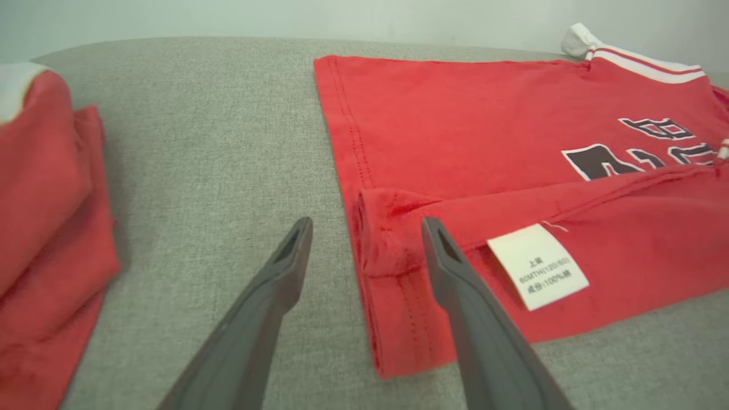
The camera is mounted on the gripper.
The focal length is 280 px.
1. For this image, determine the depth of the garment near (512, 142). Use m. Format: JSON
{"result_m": 0.173}
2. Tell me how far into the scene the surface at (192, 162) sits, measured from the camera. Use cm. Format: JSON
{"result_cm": 14.7}
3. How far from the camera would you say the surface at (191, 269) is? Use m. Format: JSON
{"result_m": 0.116}
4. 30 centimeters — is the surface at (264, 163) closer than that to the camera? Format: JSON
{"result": true}
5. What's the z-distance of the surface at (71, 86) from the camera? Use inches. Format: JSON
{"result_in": 7.3}
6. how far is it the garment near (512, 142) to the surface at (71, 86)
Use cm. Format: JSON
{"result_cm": 30.5}
